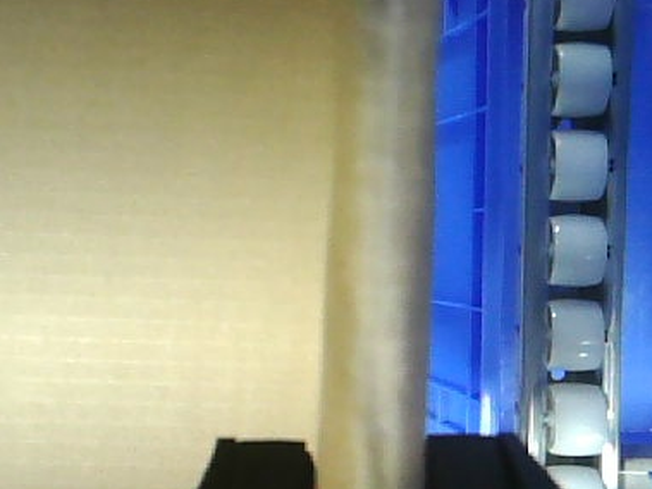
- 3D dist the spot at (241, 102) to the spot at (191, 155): 2.7cm.
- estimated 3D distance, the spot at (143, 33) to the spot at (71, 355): 12.0cm.
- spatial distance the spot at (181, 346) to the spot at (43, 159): 8.5cm.
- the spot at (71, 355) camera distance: 31.4cm.
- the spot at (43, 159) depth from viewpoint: 31.5cm.
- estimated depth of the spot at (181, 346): 31.1cm.
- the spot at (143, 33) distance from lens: 31.4cm.
